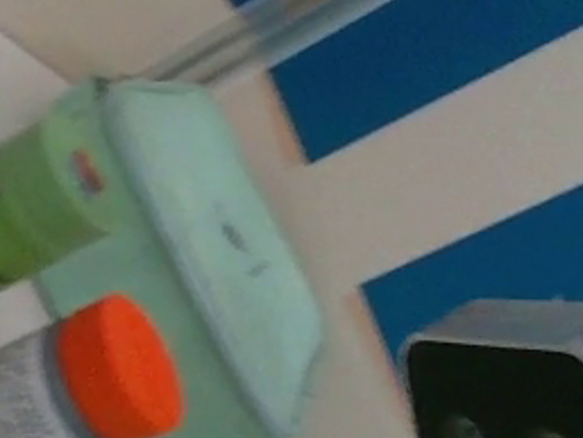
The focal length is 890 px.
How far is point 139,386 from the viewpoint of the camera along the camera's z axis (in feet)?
0.935

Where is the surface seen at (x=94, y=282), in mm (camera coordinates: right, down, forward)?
(-108, 35, 481)

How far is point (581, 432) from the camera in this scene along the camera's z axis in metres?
0.158

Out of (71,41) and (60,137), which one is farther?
(71,41)

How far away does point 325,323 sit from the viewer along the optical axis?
0.733m

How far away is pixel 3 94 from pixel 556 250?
1.365ft

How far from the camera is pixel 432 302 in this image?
28.18 inches

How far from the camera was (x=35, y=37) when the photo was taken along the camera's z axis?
2.238 ft

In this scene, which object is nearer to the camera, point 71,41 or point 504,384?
point 504,384

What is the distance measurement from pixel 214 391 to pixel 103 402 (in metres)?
0.208

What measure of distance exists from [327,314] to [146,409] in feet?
1.514

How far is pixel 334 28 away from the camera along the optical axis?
784 millimetres

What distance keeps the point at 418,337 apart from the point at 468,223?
1.829 ft

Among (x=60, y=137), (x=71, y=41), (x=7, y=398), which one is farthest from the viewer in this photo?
(x=71, y=41)

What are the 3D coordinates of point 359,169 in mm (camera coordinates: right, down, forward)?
(53, -39, 760)

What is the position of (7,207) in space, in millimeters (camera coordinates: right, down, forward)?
(-101, -4, 310)

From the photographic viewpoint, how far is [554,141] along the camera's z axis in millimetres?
721

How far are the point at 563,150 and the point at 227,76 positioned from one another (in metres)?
0.281

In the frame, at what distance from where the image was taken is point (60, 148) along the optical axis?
32.2cm

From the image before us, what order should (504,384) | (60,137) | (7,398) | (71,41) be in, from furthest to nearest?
(71,41), (60,137), (7,398), (504,384)

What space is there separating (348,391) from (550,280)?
6.74 inches

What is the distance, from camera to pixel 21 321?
0.456m
